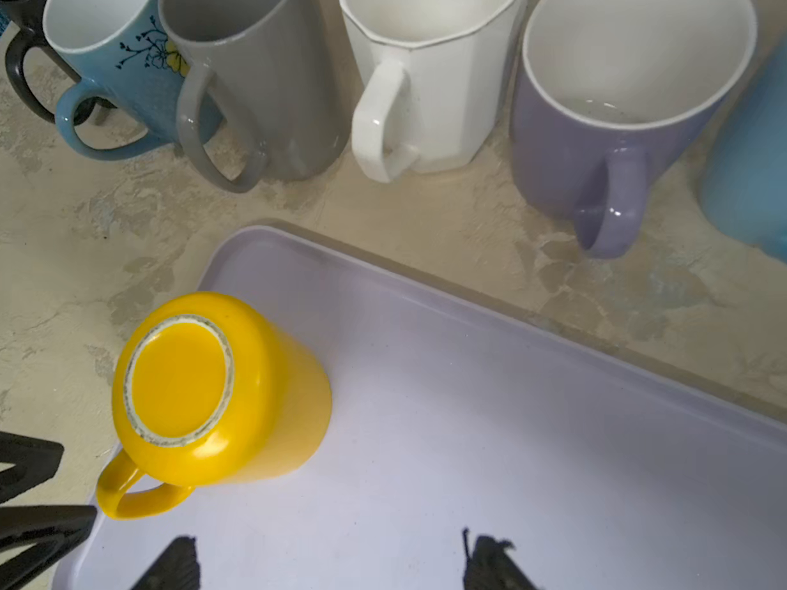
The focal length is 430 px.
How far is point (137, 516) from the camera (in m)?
0.206
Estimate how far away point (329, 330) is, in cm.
27.2
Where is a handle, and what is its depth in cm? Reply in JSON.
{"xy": [141, 504], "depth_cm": 20.7}
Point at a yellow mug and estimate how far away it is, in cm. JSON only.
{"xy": [221, 392], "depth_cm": 17.2}
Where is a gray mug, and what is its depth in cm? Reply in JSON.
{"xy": [239, 0], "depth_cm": 25.3}
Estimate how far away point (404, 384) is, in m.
0.252
